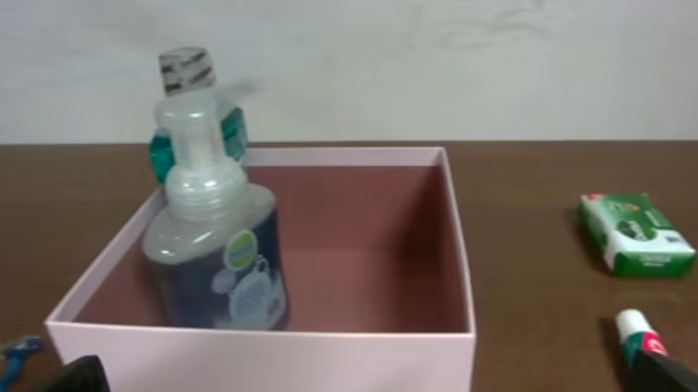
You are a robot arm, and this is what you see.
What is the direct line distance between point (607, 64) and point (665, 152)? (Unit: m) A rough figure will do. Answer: I get 0.12 m.
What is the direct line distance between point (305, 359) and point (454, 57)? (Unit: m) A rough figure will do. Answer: I get 0.45 m.
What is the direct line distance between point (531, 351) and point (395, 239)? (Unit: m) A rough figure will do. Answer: I get 0.14 m.
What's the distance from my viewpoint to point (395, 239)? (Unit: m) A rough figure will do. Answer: The camera is 0.42 m from point (395, 239).
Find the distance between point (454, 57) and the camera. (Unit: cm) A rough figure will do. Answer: 58 cm.
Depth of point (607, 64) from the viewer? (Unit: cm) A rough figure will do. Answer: Close to 57 cm.
